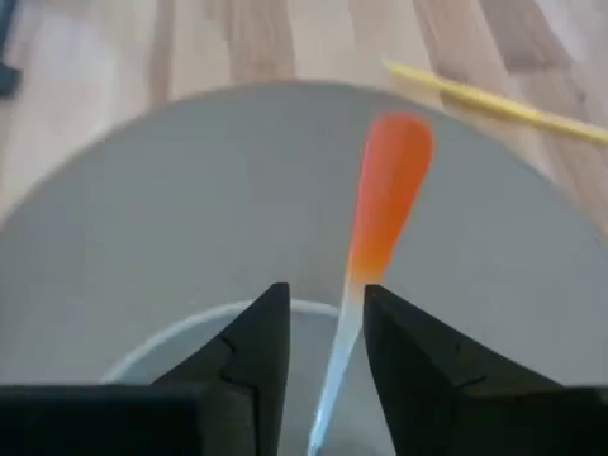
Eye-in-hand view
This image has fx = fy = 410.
The estimated depth of the thin fork @ [370, 266] from the camera is 8.4 inches.
distance from the thin fork @ [370, 266] to the spot at [207, 347] is roughly 6.0 inches
The camera's distance to the spot at [62, 227] comes out to 9.7 inches.
The difference in camera distance, the spot at [352, 158] minus the spot at [452, 264], is 1.3 inches.
The camera's distance to the spot at [133, 110] comes out to 11.1 inches.
The depth of the spot at [145, 246] is 9.3 inches.
Going straight from the spot at [93, 160] to the spot at [133, 110] covers 1.8 inches.
